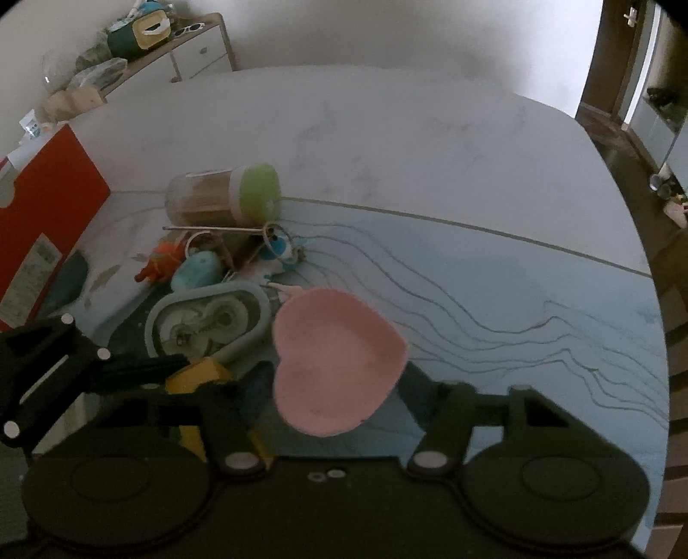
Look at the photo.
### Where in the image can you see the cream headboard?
not in the image

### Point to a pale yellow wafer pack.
pale yellow wafer pack not found

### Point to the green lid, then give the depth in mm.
column 260, row 193, 196 millimeters

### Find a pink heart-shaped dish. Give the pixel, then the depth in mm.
column 333, row 361, 139 millimeters

